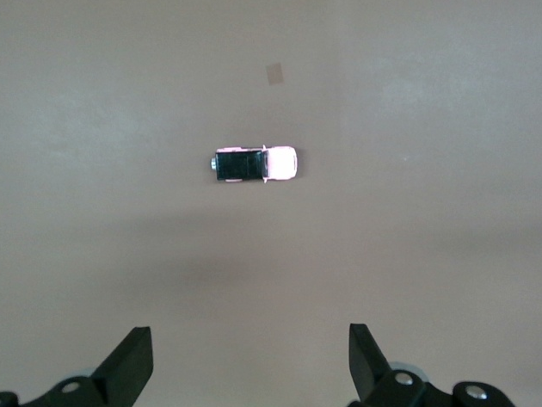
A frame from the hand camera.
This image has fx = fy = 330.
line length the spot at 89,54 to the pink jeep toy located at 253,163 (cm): 31.9
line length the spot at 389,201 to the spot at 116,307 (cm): 52.1
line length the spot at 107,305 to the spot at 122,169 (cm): 25.6
